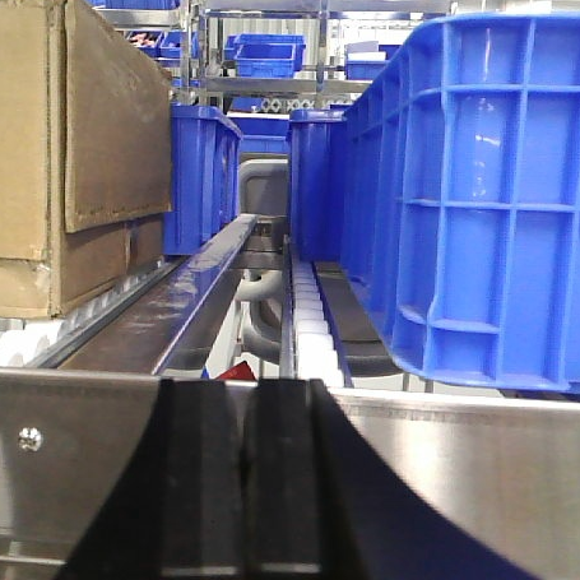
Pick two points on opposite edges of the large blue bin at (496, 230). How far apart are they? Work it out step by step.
Real size ≈ 16.3 cm
Endpoints: (496, 15), (496, 386)
Apparent size = 386 − 15 = 371 px
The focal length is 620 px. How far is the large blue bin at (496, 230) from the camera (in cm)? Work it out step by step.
Distance from the camera = focal length × real size / apparent size = 620 × 16.3 / 371 = 27.2 cm
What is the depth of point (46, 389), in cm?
23.8
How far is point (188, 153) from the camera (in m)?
0.704
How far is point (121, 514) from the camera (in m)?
0.077
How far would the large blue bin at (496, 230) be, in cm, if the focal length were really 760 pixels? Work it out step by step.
Distance from the camera = focal length × real size / apparent size = 760 × 16.3 / 371 = 33.4 cm
